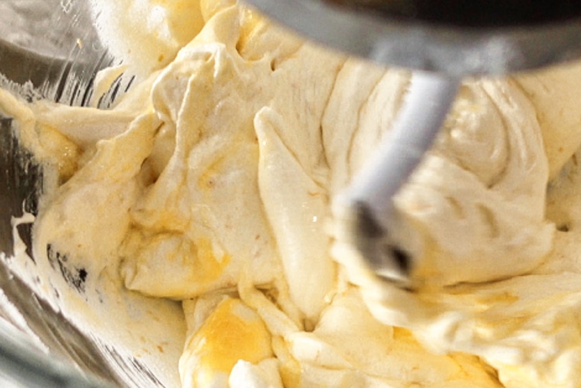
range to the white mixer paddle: 0.445 meters.
